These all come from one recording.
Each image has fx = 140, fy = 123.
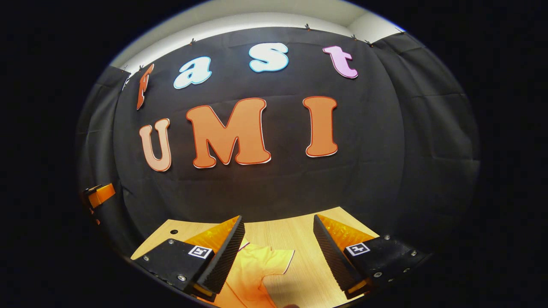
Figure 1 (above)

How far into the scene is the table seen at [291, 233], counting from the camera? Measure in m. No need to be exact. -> approx. 0.55m
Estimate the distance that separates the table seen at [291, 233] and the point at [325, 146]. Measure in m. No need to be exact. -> approx. 0.48m
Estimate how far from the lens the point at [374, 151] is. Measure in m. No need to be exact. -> approx. 0.61m
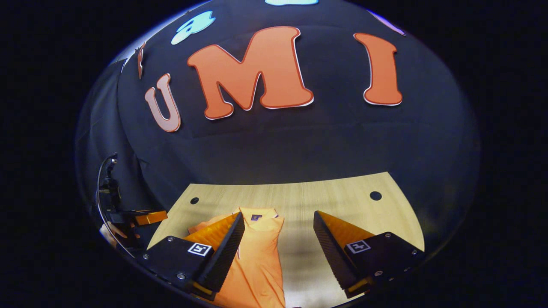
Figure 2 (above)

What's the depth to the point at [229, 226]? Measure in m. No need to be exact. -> approx. 0.11m
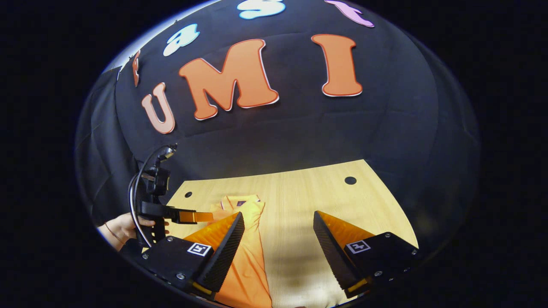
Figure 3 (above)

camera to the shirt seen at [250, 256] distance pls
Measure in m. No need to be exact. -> approx. 0.30m
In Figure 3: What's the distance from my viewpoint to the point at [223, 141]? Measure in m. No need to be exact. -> approx. 0.58m
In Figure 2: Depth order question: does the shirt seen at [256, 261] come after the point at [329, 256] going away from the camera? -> yep
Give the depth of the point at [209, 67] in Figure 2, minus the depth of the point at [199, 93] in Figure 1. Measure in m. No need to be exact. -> -0.19m
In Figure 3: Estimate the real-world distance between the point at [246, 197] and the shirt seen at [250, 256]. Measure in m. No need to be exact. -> approx. 0.30m
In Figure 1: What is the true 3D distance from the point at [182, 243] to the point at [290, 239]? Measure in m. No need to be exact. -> approx. 0.57m
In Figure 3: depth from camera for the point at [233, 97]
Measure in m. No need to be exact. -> approx. 0.44m
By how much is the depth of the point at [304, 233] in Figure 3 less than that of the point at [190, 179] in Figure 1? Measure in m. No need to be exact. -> 0.22m
